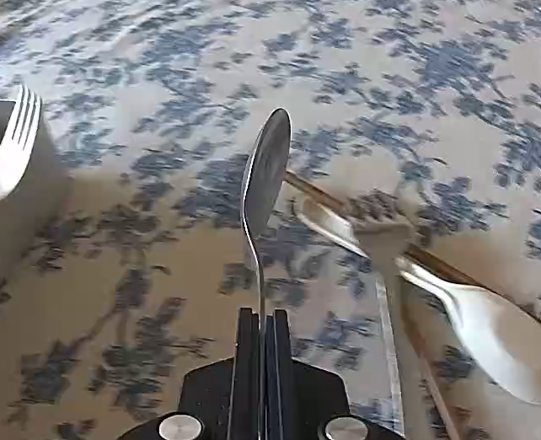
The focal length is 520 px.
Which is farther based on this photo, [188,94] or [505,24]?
[505,24]

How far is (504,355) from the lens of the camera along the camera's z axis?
176 millimetres

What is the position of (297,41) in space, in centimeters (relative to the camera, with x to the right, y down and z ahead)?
(2.3, -14.5, 40.5)

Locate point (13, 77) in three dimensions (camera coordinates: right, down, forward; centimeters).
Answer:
(-24.2, -13.2, 43.4)

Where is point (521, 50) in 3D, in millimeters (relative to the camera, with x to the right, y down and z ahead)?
(201, -134, 365)

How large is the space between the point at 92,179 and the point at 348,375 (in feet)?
0.648

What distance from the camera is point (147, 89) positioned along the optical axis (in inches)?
14.90

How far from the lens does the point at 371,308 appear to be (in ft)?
0.714

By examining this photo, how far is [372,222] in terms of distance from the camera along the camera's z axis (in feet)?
0.814

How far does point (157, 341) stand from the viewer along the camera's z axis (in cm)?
21.7

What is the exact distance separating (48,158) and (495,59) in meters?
0.320

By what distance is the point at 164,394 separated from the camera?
19.8 cm

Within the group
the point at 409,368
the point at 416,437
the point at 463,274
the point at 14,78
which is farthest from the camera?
the point at 14,78

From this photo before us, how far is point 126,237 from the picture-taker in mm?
266

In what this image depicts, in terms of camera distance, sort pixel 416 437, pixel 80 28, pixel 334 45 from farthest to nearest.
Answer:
pixel 80 28 > pixel 334 45 > pixel 416 437

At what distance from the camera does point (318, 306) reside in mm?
222

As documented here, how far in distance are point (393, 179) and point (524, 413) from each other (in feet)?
0.469

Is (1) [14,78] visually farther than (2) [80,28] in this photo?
No

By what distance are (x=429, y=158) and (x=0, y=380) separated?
0.252 metres

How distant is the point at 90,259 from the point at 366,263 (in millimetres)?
139

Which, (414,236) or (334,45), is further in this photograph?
(334,45)

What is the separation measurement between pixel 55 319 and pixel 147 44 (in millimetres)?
293

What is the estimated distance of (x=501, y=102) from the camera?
1.033 feet
